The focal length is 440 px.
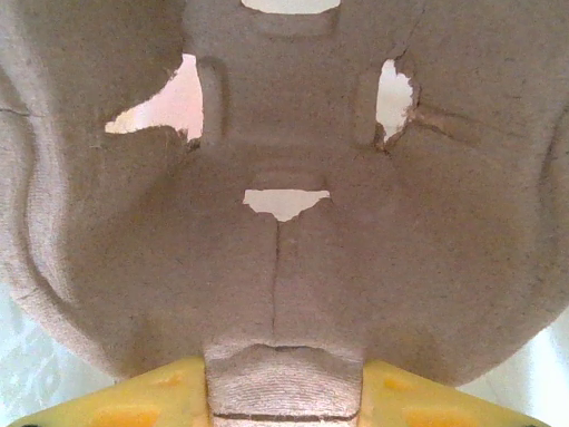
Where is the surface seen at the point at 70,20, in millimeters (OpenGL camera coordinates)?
(-34, 31, -69)

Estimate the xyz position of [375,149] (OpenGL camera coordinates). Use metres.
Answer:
(0.021, 0.014, -0.099)

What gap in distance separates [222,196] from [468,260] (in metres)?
0.054

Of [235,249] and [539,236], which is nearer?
[539,236]

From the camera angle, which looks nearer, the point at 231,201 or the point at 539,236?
the point at 539,236

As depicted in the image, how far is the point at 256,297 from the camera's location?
0.089m

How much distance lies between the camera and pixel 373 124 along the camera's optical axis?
9.5 centimetres

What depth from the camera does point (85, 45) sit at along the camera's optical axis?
7.3 centimetres

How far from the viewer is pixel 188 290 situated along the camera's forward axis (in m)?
0.091

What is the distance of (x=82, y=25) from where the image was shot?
7.2 cm

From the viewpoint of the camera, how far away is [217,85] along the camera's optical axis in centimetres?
9.1

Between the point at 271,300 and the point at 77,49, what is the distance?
5.7cm

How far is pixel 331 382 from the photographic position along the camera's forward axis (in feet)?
0.266

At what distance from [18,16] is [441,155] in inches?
2.96

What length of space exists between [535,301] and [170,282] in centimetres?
7.0

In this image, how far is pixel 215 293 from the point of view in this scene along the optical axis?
9.0 centimetres

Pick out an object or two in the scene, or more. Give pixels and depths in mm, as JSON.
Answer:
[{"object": "pulp carrier", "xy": [281, 165], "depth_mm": 99}]
